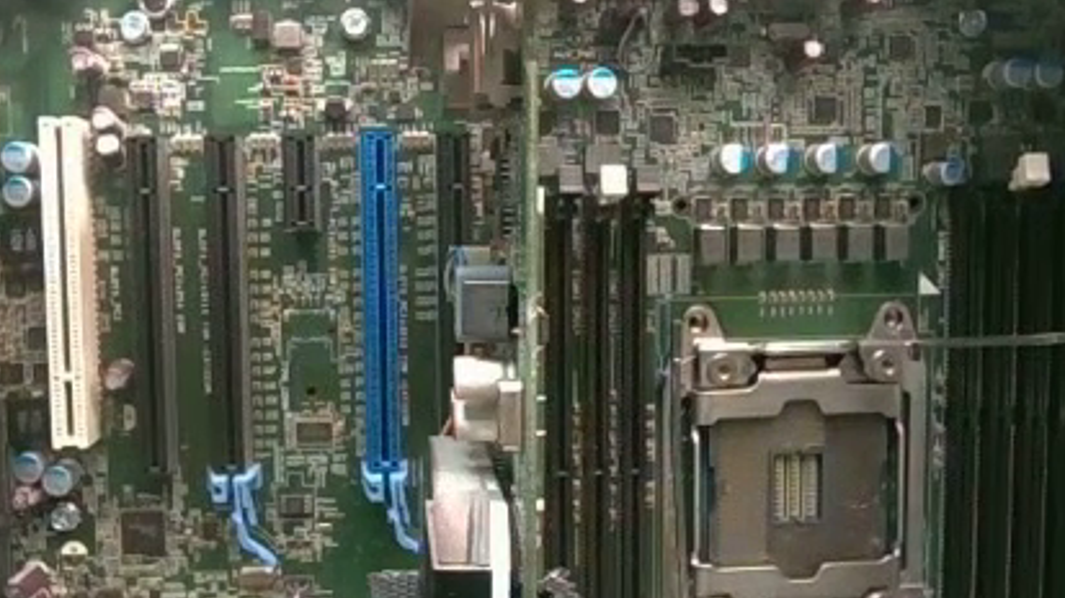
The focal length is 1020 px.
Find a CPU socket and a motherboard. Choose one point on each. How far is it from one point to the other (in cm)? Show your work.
CPU socket: at (798, 483), depth ≈ 28.5 cm
Motherboard: at (302, 411), depth ≈ 27.9 cm
Offset in the image plane ≈ 14.0 cm
Depth offset = 28.5 - 27.9 = 0.6 cm
Straight-line distance = √(offset in the image plane² + depth offset²) = √(14.0² + 0.6²) = 14.0 cm
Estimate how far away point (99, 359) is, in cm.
27.3
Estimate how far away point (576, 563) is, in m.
0.281
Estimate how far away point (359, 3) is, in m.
0.272
